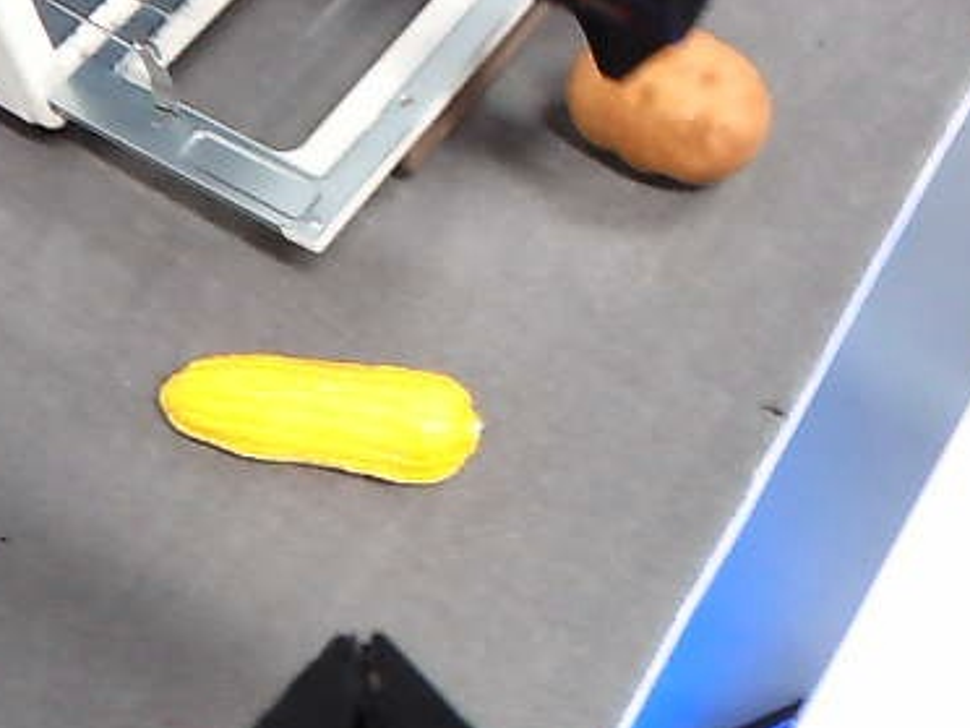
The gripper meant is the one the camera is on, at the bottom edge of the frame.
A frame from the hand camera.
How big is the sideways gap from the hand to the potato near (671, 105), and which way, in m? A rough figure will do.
0.13 m to the right

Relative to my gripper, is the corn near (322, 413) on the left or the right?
left

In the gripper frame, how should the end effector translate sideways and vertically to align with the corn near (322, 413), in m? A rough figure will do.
0.02 m to the left and 0.09 m down

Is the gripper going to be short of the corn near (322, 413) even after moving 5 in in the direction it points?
yes

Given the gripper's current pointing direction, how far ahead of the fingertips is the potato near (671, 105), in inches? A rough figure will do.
17 in

